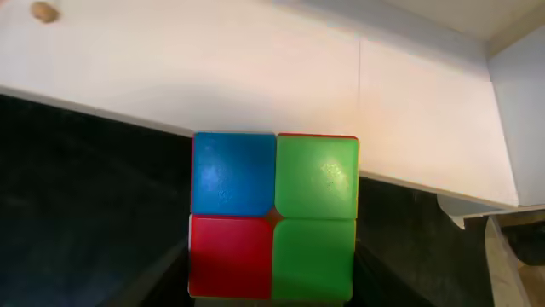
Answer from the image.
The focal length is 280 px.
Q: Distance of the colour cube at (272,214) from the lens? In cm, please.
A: 8.2
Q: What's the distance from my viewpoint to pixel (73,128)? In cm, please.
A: 25.6
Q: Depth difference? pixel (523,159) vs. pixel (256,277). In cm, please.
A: 19.2
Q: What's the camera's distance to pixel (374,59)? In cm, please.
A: 27.8
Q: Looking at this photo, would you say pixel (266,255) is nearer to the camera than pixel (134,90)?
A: Yes.
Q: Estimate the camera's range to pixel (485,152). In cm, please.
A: 28.0
